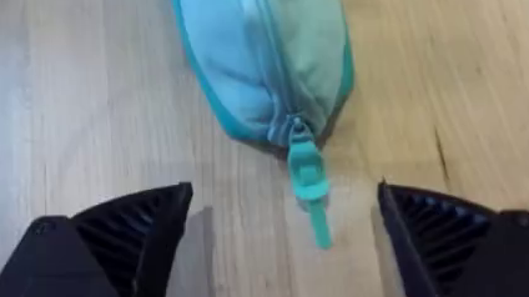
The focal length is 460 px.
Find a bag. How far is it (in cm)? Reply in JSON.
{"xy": [256, 21], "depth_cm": 17.9}
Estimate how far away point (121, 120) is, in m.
0.261
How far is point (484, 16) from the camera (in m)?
0.277
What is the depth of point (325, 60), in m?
0.212
